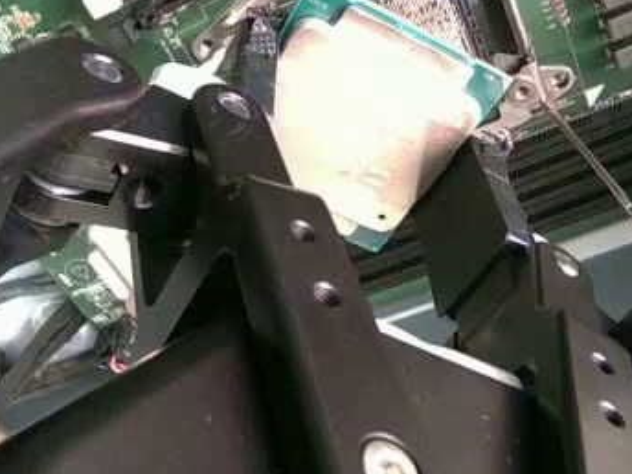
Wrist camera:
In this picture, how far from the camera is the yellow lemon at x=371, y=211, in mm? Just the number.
Not visible.
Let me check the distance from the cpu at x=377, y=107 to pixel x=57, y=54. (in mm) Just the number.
66
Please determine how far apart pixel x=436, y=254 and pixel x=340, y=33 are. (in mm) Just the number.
47
